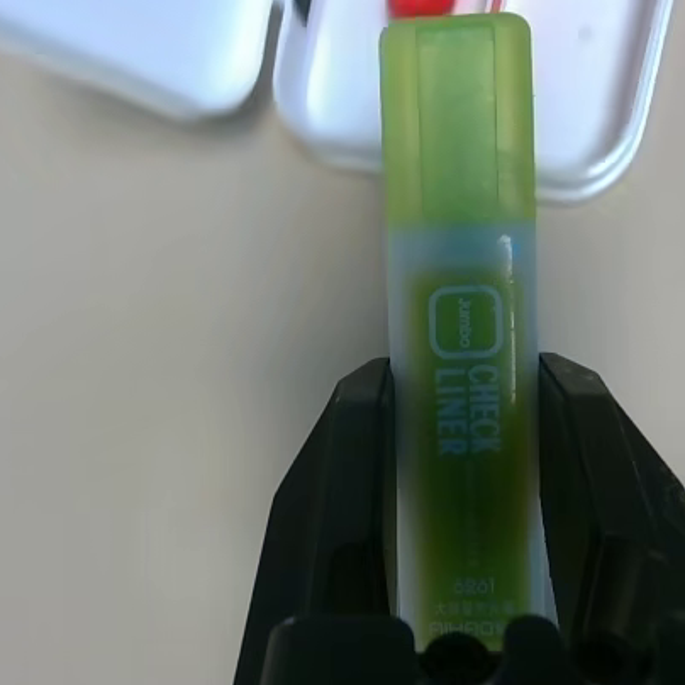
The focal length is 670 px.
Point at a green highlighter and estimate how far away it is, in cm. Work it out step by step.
Position in the image: (458, 136)
Edge pixels: (390, 334), (534, 330)
Size in the image = √((534 − 390)² + (334 − 330)²) = 144 px
Physical size ≈ 2.3 cm
Depth = focal length × physical size ÷ size in the image = 670 × 2.3 ÷ 144 = 10.7 cm
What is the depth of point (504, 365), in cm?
10.6
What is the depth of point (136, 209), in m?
0.178
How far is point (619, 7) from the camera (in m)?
0.154
